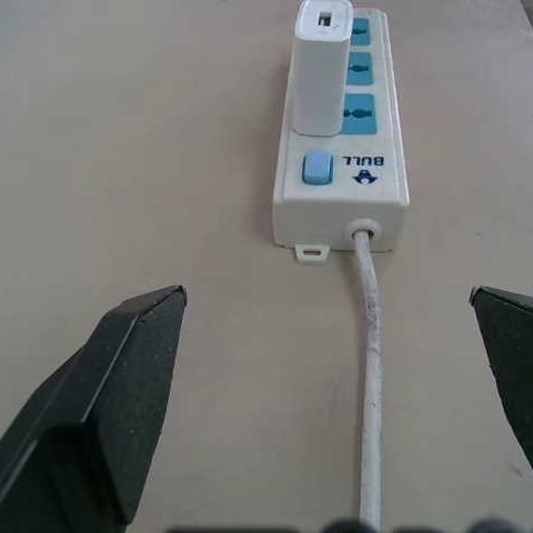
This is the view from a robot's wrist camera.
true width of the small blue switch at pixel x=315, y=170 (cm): 1.3
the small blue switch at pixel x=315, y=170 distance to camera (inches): 7.2
